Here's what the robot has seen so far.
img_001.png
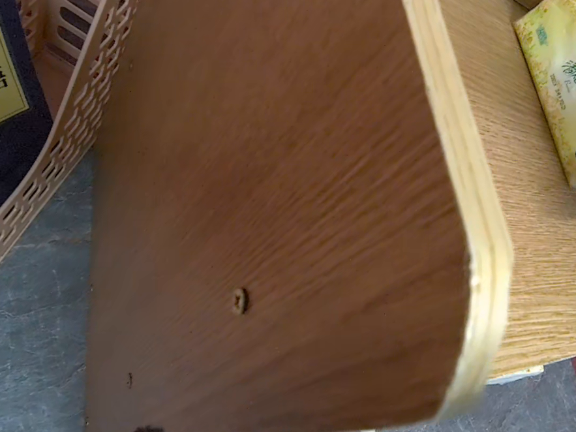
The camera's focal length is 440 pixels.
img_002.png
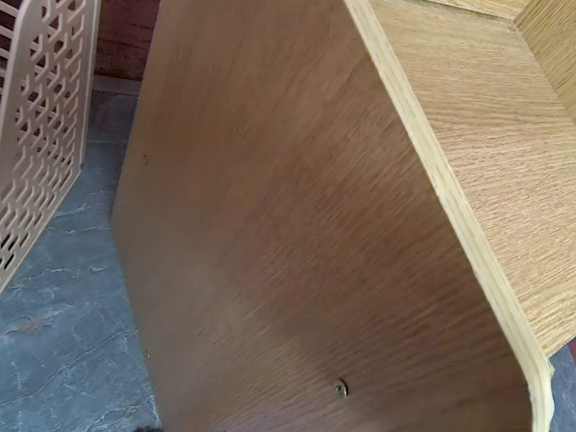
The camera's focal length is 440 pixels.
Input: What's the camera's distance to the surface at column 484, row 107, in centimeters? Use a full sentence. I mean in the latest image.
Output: Seen from the camera, the surface at column 484, row 107 lies at a depth of 29.1 cm.
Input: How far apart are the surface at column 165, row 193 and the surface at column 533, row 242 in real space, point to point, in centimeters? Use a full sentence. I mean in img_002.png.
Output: The straight-line distance between the surface at column 165, row 193 and the surface at column 533, row 242 is 24.7 cm.
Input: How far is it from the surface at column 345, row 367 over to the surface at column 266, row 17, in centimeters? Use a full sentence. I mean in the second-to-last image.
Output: The Euclidean distance from the surface at column 345, row 367 to the surface at column 266, row 17 measures 9.4 cm.
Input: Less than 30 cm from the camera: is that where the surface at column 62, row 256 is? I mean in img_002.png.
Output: No.
